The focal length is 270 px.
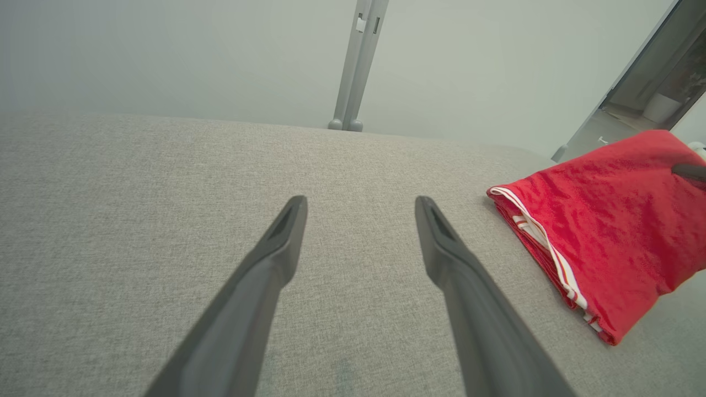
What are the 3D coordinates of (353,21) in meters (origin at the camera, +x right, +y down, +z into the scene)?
(-0.004, -0.379, 0.611)

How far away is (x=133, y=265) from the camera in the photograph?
180 mm

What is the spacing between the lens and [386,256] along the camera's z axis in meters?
0.24

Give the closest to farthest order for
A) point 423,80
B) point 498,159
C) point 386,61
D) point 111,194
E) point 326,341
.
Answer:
point 326,341, point 111,194, point 498,159, point 386,61, point 423,80

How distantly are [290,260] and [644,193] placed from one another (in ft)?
1.24

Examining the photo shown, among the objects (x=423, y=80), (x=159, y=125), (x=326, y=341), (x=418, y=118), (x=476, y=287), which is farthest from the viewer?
(x=418, y=118)

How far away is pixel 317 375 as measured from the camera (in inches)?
6.31

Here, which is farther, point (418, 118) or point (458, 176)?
point (418, 118)

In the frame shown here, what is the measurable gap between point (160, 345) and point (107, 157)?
0.21 m

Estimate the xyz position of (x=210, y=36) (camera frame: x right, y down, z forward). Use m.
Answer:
(-0.301, -0.314, 0.548)

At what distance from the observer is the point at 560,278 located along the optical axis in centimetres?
25.7

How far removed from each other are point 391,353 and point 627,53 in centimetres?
130.9

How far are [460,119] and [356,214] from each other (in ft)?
2.45

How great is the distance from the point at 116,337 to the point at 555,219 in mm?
406

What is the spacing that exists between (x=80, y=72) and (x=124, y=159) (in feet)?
1.53

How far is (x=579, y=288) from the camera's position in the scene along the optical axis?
9.93 inches

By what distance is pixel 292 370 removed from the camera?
159 mm

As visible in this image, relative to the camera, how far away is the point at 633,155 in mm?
288

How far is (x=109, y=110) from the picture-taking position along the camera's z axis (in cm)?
57.5

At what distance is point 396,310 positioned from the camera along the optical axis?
204 millimetres

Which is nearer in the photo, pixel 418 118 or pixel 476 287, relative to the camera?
pixel 476 287

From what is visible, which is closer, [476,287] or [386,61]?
[476,287]

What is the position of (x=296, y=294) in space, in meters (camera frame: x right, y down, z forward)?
(-0.042, 0.078, 0.193)
